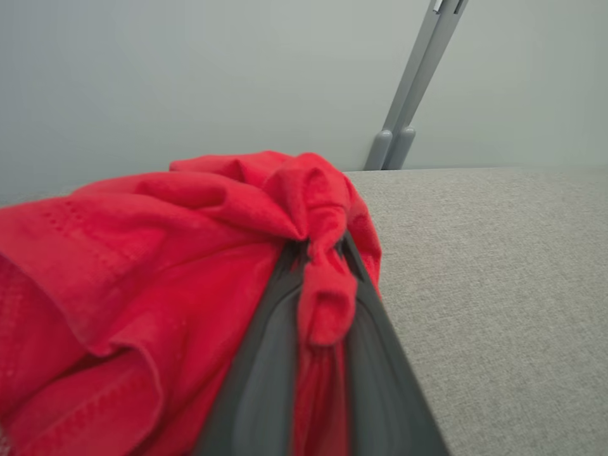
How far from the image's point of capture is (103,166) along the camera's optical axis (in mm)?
444

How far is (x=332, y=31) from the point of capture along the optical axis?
0.401m

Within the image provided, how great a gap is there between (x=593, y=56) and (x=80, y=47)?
0.854 meters

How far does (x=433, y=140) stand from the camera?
658 millimetres

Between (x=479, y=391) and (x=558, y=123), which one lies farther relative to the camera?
(x=558, y=123)

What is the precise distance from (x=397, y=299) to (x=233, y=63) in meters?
0.352

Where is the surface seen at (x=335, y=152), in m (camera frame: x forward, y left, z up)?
(0.596, -0.059, 0.144)

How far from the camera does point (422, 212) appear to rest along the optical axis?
0.925 feet

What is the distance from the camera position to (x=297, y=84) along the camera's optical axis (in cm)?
45.2

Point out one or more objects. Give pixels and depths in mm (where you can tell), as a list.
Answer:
- garment (126,266)
- grey post (412,82): 518 mm

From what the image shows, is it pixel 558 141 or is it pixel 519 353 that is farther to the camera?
pixel 558 141

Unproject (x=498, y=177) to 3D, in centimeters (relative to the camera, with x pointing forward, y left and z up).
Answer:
(34.0, -21.6, 5.6)

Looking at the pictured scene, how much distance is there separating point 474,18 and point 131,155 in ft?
1.823

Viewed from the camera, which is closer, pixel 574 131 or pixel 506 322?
pixel 506 322

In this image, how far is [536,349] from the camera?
21.2 centimetres

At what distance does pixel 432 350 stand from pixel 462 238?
0.111 metres

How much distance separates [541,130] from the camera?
0.709 metres

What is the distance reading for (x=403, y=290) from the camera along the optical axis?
225 mm
